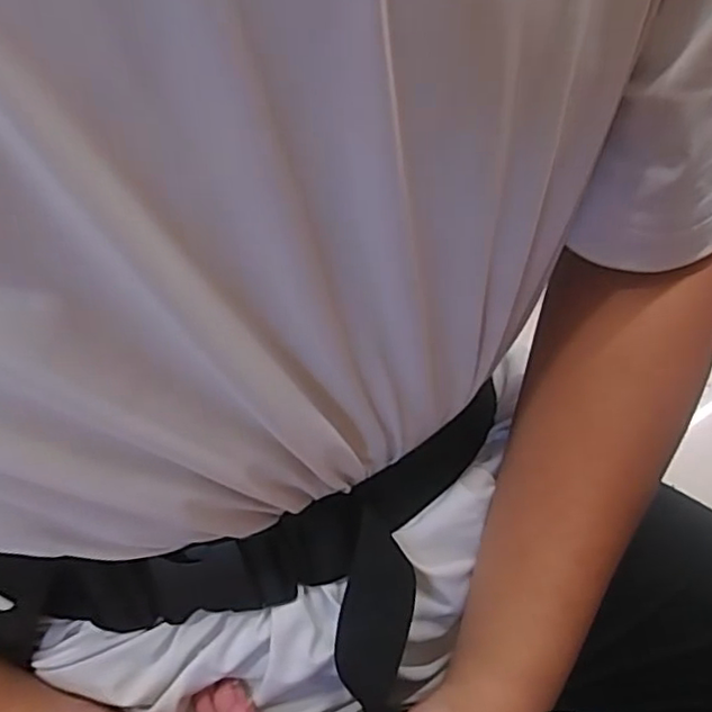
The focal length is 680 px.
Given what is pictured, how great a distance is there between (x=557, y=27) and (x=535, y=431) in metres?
0.164

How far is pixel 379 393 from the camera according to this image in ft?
0.873

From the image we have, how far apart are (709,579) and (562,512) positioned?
33.1 cm

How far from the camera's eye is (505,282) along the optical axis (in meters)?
0.259

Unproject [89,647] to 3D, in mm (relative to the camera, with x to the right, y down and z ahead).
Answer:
(-114, 129, 296)

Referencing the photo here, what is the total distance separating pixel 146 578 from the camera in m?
0.278

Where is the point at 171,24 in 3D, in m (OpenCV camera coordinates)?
(-0.035, -0.064, 0.172)

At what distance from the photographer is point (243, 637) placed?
284 mm

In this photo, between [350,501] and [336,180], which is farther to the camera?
[350,501]

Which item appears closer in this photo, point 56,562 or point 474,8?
point 474,8

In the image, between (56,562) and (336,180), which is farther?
(56,562)

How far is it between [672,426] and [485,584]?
0.113 m

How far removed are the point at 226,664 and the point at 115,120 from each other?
21.1 centimetres

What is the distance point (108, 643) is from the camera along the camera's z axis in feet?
0.960

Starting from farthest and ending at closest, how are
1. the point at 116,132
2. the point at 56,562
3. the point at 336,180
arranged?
the point at 56,562 > the point at 336,180 > the point at 116,132

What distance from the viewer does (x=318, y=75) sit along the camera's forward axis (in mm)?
187

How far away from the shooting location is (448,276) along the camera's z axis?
0.247 metres

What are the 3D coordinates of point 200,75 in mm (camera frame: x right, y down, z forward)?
(-31, -58, 180)

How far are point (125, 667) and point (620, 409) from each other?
24.2 centimetres

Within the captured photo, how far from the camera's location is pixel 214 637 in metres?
0.287

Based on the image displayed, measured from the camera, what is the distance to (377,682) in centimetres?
26.6

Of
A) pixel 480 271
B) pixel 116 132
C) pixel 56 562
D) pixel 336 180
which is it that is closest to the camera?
pixel 116 132

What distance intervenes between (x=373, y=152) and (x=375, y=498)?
0.470 ft
